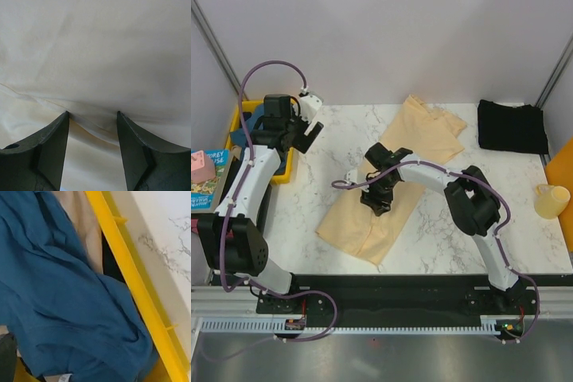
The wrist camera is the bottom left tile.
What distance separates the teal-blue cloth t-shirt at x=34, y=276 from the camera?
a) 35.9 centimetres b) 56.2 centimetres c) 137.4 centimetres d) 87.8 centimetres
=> a
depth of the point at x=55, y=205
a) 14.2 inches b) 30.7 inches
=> a
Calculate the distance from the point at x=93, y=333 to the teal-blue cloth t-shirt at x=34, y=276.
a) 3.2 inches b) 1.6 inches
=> a
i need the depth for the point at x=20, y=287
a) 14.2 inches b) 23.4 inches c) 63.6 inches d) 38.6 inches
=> a
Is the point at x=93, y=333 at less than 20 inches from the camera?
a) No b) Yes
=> b
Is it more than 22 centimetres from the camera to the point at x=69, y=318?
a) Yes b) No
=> a
